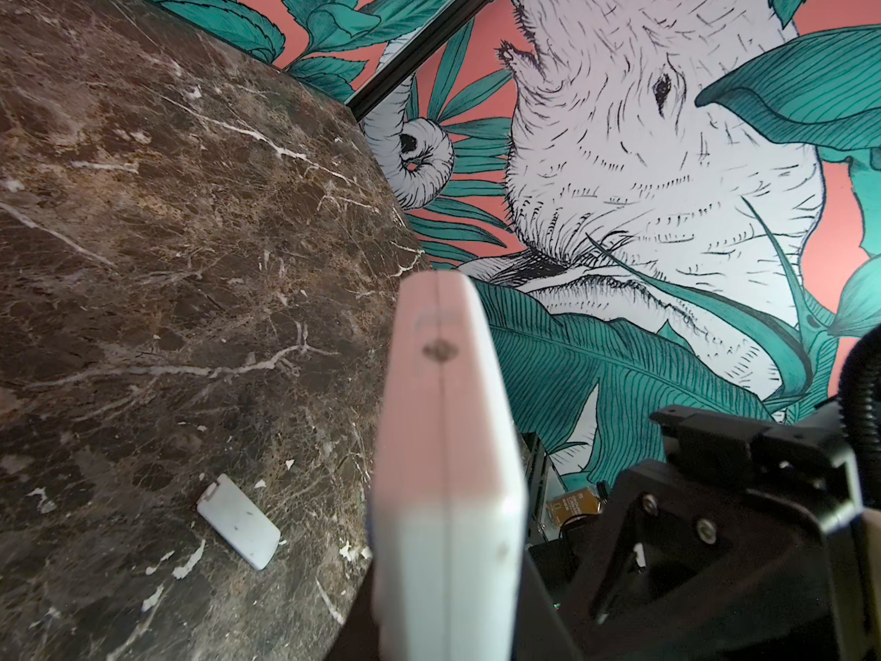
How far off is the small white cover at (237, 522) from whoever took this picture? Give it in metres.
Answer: 0.24 metres.
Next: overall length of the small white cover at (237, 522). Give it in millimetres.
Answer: 62 millimetres.
